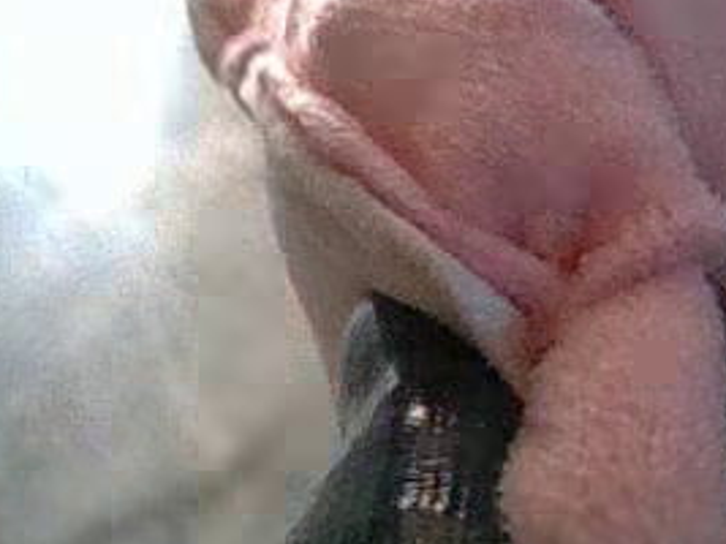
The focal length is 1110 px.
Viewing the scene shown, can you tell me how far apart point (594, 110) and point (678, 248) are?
0.012 metres

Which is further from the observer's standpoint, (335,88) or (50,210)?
(50,210)

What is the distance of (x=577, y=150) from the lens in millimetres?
74

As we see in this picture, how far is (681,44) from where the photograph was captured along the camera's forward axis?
0.306 ft

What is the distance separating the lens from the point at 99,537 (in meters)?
0.585

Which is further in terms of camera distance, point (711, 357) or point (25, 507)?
point (25, 507)

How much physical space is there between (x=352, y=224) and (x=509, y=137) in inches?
0.51

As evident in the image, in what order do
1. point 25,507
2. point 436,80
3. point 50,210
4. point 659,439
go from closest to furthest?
point 659,439 < point 436,80 < point 25,507 < point 50,210

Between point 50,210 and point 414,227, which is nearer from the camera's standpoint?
point 414,227

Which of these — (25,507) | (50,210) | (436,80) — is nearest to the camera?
(436,80)

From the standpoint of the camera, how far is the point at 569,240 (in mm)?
73

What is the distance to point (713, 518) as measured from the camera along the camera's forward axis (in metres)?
0.057

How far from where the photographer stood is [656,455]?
5.9 centimetres

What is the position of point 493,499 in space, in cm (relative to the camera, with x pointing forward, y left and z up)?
(6.0, -0.7, -1.2)

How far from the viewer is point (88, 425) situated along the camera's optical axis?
0.632 m

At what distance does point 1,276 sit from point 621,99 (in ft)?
2.200

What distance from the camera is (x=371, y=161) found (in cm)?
8.0

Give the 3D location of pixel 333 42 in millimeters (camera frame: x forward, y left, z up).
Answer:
(88, 2, 18)

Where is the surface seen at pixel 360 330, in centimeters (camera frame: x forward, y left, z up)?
(7.8, 0.0, -0.4)

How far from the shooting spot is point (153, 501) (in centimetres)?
60.7

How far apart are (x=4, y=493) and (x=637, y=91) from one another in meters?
0.566

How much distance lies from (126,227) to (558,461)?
739 millimetres

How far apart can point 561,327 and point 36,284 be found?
0.672m
